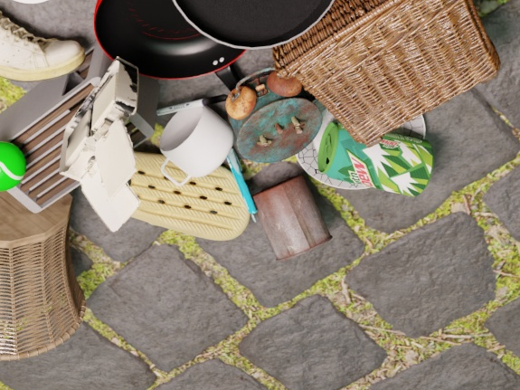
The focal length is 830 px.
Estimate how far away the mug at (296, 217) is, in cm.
124.3
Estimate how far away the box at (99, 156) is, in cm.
99.8
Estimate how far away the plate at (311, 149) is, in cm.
121.0
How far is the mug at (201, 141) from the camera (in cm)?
117.6
